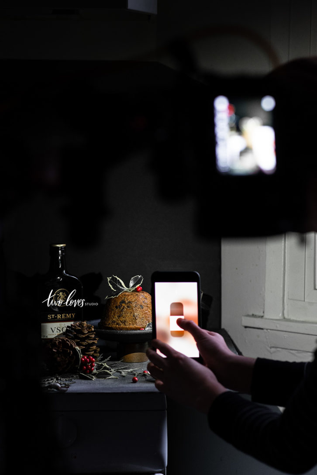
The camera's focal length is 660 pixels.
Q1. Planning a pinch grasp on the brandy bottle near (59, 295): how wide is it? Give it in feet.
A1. The brandy bottle near (59, 295) is approximately 0.3 ft in width.

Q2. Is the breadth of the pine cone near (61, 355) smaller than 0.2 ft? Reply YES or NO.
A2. NO

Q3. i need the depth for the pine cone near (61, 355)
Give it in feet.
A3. The distance between the lens and the pine cone near (61, 355) is 4.6 ft.

